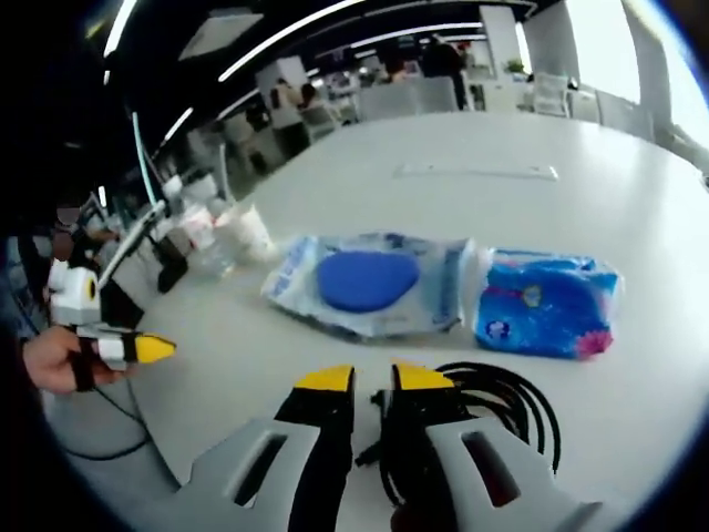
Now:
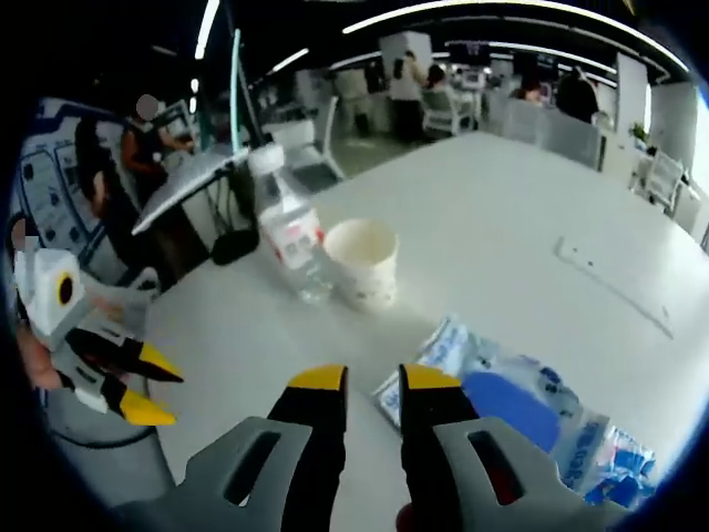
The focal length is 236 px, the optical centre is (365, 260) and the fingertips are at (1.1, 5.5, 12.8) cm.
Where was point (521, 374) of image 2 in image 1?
[368, 246]
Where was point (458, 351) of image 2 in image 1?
[312, 250]
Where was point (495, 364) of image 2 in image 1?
[343, 247]
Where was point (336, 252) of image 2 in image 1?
[222, 224]
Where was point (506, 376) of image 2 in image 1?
[355, 250]
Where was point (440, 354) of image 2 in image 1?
[298, 255]
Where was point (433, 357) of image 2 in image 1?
[294, 258]
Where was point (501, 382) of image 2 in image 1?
[350, 256]
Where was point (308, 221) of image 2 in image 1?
[204, 215]
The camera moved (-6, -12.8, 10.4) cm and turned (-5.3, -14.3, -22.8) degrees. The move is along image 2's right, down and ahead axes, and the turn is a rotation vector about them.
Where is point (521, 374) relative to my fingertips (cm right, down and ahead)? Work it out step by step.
Same point in image 1: (368, 246)
Lens distortion: too large to triangulate
Depth by eye ≈ 15.9 cm
Right of the camera ≈ 14.0 cm
Down from the camera ≈ 10.2 cm
From the fingertips = (right, down, depth) - fingertips = (14.0, 10.2, 15.9) - (1.1, 5.5, 12.8) = (12.9, 4.7, 3.1) cm
Would the fingertips close on that exact spot? no
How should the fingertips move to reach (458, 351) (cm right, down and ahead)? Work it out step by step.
Same point in image 1: (312, 250)
Lens distortion: too large to triangulate
Depth by eye ≈ 18.4 cm
Right of the camera ≈ 8.1 cm
Down from the camera ≈ 8.0 cm
From the fingertips = (right, down, depth) - fingertips = (8.1, 8.0, 18.4) - (1.1, 5.5, 12.8) = (7.0, 2.5, 5.6) cm
Would the fingertips close on that exact spot? no
